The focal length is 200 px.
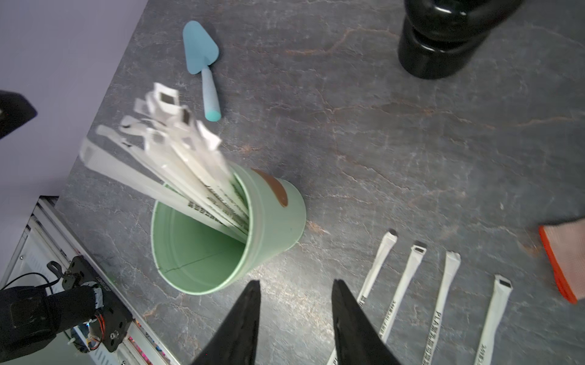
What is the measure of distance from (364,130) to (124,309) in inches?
20.61

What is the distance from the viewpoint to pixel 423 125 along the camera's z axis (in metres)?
0.269

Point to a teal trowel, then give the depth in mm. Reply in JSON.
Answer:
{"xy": [204, 69], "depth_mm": 381}

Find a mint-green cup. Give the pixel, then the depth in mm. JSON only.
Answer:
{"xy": [271, 218], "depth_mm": 186}

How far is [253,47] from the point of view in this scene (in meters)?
0.367

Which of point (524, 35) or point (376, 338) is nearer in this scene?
point (376, 338)

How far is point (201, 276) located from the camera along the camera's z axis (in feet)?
0.638

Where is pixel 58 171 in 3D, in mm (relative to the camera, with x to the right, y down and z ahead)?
(-585, -14, 507)

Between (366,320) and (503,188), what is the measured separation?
10.85 inches

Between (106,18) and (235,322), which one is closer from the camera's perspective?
(235,322)

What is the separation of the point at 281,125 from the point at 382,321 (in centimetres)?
28.9

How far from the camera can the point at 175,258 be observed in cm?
19.5

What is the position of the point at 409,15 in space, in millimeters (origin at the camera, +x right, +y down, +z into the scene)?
(119, -156, 211)

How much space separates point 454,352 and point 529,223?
0.158m

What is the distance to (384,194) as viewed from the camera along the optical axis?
0.895ft

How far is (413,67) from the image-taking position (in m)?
0.268

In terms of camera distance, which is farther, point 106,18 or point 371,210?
point 106,18

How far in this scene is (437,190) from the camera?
0.255m

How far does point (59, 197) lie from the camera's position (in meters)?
0.491
